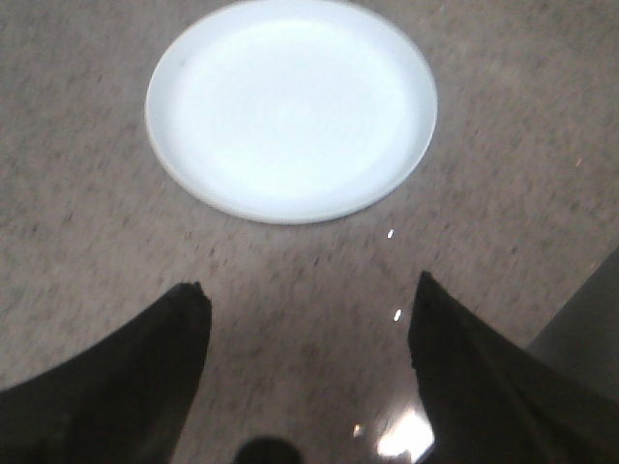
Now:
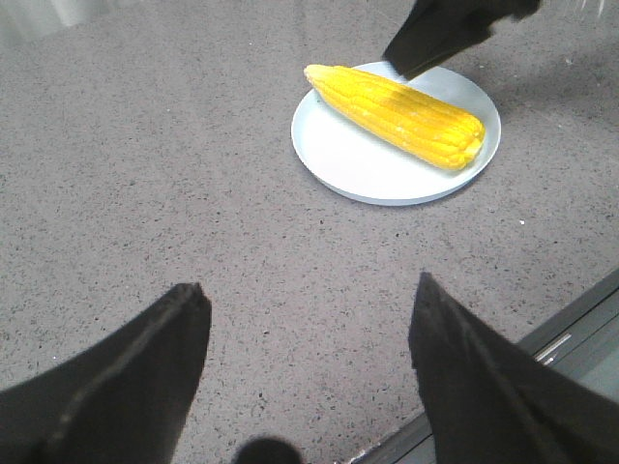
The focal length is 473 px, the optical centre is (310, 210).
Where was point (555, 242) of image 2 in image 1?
[515, 249]
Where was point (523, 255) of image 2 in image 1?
[479, 275]
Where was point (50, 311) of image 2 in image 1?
out of view
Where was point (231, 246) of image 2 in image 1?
[80, 311]
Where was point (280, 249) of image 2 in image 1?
hidden
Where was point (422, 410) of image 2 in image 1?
out of view
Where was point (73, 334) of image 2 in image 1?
out of view
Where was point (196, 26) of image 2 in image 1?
out of view
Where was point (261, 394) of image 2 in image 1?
out of view
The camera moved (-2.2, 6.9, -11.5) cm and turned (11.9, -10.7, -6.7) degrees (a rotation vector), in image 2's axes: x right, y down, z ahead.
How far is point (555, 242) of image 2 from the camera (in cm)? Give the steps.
Same point in image 1: (515, 249)
Lens distortion: small
With the camera's turn undone = (515, 249) rotated by (-11.9, 10.7, 6.7) degrees = (631, 395)
Shift in y = 395 - 242 = 153 px
Pixels from centre = 395 - 210 = 185 px
Depth = (focal length × move down - pixels from centre × move ahead) / shift = (473 × 6.9 - 185 × (-11.5)) / 153 = (3263.7 - (-2127.5)) / 153 = 5391.2 / 153 = 35.2 cm
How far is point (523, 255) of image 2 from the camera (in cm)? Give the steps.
Same point in image 1: (479, 275)
Lens distortion: small
With the camera's turn undone = (479, 275) rotated by (-11.9, 10.7, 6.7) degrees = (585, 420)
Shift in y = 420 - 255 = 165 px
Pixels from centre = 420 - 210 = 210 px
Depth = (focal length × move down - pixels from centre × move ahead) / shift = (473 × 6.9 - 210 × (-11.5)) / 165 = (3263.7 - (-2415)) / 165 = 5678.7 / 165 = 34.4 cm
